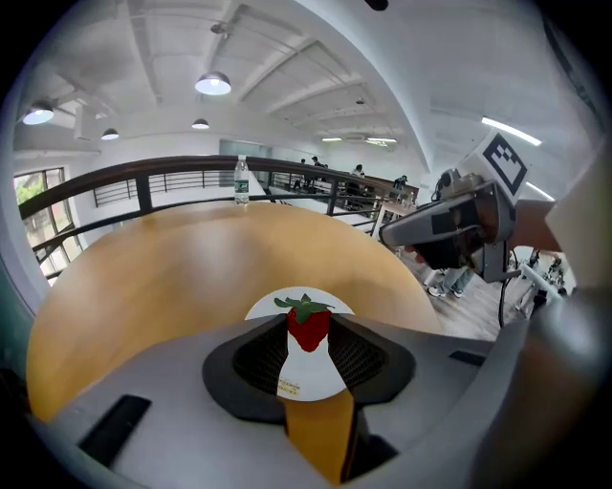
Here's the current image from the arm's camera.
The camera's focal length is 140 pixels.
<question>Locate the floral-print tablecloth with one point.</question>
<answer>I can't spot any floral-print tablecloth.</answer>
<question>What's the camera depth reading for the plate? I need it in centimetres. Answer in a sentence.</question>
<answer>Measured from the camera, the plate is 18.9 cm away.</answer>
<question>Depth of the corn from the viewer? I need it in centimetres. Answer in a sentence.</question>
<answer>I can't find the corn in this picture.</answer>
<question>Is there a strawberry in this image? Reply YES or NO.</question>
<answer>YES</answer>
